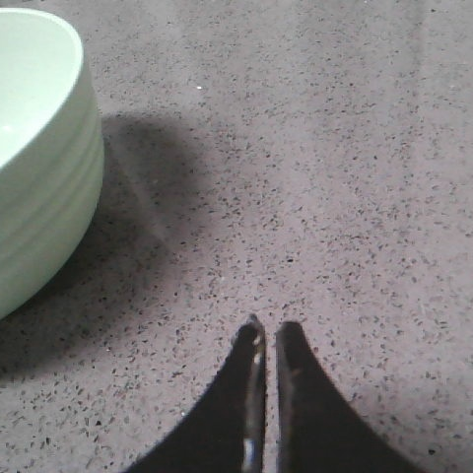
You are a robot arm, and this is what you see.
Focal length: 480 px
left/right + up/down from the gripper axis to the bowl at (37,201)
Left 0.084 m / up 0.016 m.
What is the remaining forward travel for the fingers to reach the bowl?
0.076 m.
